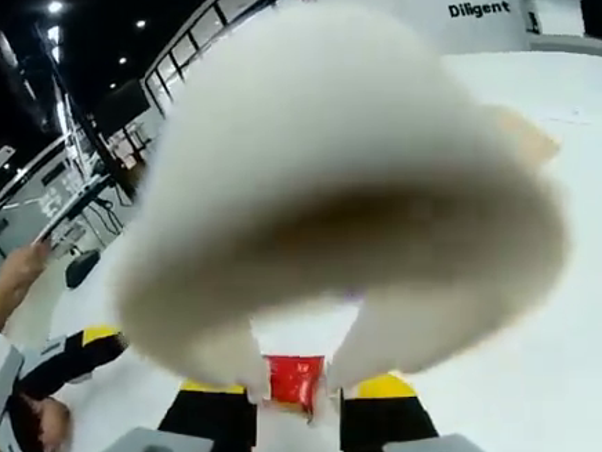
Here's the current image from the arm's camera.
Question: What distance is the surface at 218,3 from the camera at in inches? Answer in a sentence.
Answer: The camera sees the surface at 218,3 at a depth of 126.0 in.

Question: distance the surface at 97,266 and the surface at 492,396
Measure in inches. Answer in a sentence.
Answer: The segment joining the surface at 97,266 and the surface at 492,396 has a length of 24.2 in.

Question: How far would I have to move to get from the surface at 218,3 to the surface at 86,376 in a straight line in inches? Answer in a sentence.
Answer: The Euclidean distance from the surface at 218,3 to the surface at 86,376 measures 182.5 in.

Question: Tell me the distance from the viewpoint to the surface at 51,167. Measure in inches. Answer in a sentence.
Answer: The estimated depth of the surface at 51,167 from the camera is 162.0 in.

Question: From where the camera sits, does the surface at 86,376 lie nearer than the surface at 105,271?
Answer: Yes

